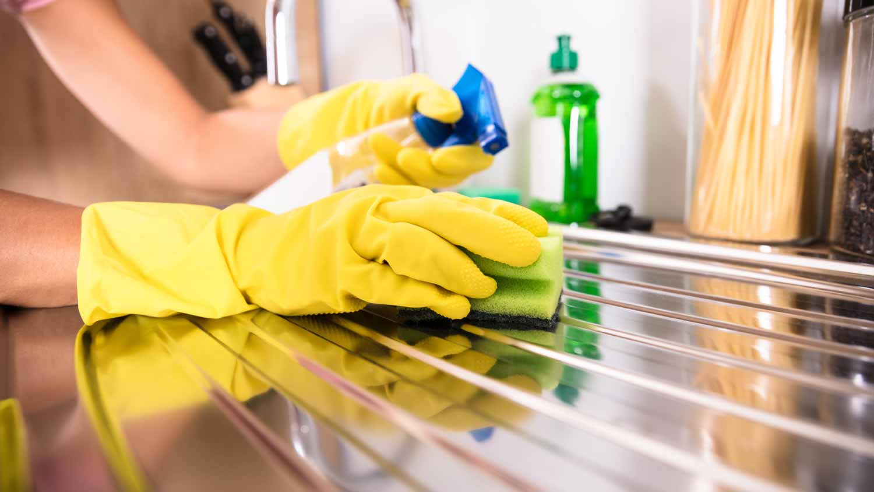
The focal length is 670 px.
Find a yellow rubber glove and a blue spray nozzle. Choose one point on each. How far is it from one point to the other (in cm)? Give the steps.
Yellow rubber glove: pixel (298, 255), depth ≈ 36.2 cm
Blue spray nozzle: pixel (472, 119), depth ≈ 48.3 cm
Offset across the image ≈ 13.9 cm
Depth offset = 48.3 - 36.2 = 12.1 cm
Distance = sqrt(offset across the image^2 + depth offset^2) = sqrt(13.9^2 + 12.1^2) = 18.4 cm
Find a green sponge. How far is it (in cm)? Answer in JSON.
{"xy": [514, 291], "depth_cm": 35.6}
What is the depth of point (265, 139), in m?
0.666
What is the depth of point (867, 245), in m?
0.427
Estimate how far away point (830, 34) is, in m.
0.472
